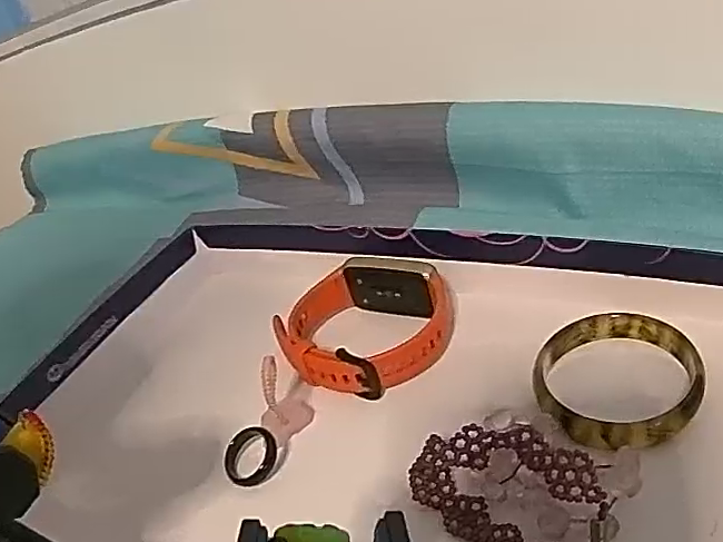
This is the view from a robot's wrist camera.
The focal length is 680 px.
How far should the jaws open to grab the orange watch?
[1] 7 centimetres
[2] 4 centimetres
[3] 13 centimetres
[1] 7 centimetres
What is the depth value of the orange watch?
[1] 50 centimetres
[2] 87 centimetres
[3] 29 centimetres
[3] 29 centimetres
